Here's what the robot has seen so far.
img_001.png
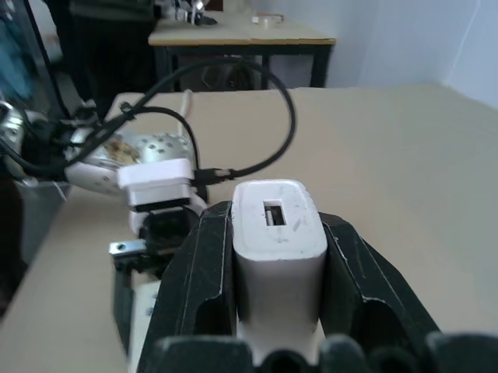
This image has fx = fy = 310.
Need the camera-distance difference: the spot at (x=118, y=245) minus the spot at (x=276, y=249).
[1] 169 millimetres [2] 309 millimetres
1

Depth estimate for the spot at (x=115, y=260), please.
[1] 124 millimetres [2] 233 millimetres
2

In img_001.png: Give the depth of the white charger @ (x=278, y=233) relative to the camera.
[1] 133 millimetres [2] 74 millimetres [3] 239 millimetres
2

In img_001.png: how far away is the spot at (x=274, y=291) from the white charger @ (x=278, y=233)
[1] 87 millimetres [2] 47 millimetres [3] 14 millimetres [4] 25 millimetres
3

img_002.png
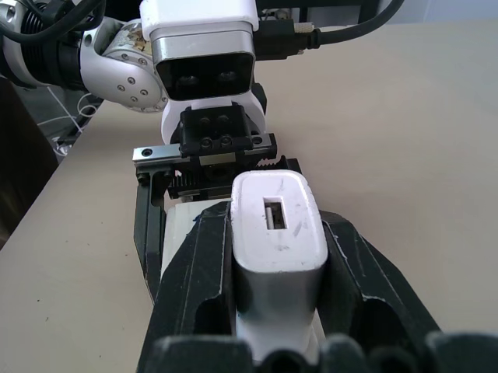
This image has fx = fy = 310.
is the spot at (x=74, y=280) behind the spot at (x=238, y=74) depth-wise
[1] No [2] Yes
2

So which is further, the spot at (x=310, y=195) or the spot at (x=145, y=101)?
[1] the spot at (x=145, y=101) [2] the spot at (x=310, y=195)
1

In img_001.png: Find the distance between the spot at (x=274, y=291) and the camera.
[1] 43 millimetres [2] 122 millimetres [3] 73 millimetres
3

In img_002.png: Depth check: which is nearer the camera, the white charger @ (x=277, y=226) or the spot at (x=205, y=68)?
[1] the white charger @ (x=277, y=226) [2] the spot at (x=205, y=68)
1

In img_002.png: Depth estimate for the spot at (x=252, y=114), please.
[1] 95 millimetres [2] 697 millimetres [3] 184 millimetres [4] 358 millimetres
3

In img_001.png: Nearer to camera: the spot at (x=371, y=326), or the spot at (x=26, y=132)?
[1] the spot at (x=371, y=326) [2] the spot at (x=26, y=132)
1

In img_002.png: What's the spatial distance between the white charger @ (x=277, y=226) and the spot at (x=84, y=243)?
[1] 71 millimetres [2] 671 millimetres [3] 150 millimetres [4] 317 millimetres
3

